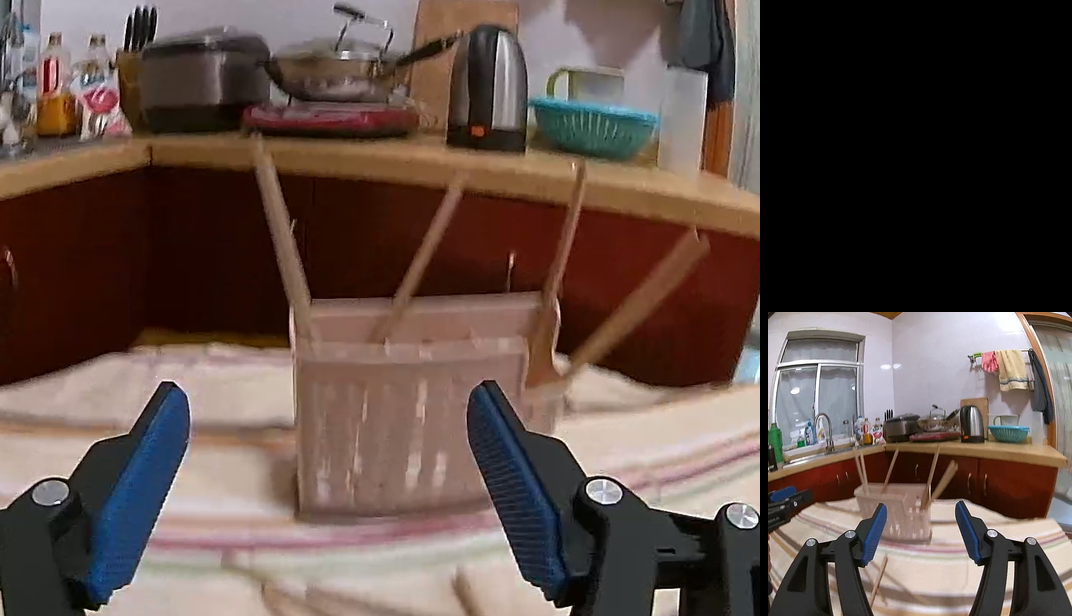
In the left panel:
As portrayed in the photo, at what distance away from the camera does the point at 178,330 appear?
1016 mm

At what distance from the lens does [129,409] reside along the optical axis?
444 millimetres

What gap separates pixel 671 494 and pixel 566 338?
0.404 metres

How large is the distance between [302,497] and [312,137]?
71.8cm

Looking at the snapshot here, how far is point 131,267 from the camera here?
89.1 centimetres

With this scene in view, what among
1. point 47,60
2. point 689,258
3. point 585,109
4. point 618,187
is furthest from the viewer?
point 47,60

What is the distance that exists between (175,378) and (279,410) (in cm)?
12.6

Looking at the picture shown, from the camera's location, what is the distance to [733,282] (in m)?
0.628

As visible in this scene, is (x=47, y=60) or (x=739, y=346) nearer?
(x=739, y=346)

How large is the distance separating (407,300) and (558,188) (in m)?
0.431

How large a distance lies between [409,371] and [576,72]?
89.9 cm

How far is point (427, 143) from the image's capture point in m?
0.906

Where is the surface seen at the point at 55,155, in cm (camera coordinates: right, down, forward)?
(-53.9, -24.7, 70.2)

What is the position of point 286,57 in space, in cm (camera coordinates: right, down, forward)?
(-17.8, -49.4, 91.2)

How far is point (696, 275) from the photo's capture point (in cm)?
64.5

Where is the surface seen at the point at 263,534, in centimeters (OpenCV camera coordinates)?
(-7.6, 15.7, 32.1)

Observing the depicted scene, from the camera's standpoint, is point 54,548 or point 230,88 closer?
point 54,548

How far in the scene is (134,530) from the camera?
3.11 inches

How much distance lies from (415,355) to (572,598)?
213 millimetres

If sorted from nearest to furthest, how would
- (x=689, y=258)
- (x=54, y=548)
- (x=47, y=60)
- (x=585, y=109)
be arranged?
1. (x=54, y=548)
2. (x=689, y=258)
3. (x=585, y=109)
4. (x=47, y=60)

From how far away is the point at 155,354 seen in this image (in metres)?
0.550

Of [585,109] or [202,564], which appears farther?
[585,109]

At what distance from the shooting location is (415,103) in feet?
3.587
